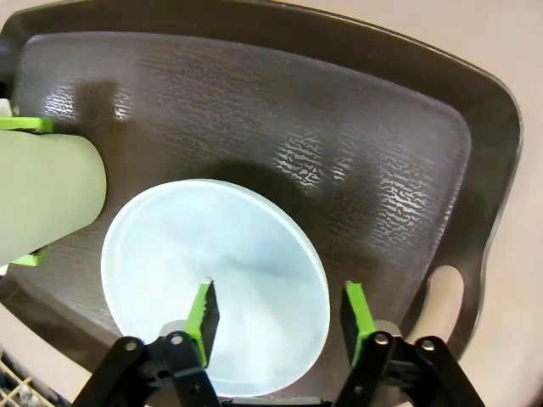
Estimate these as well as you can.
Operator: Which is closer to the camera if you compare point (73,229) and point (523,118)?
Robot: point (523,118)
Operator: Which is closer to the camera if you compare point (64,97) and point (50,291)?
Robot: point (64,97)
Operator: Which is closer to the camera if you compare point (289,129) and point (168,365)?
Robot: point (168,365)
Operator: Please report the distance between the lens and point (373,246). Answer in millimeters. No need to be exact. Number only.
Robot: 167
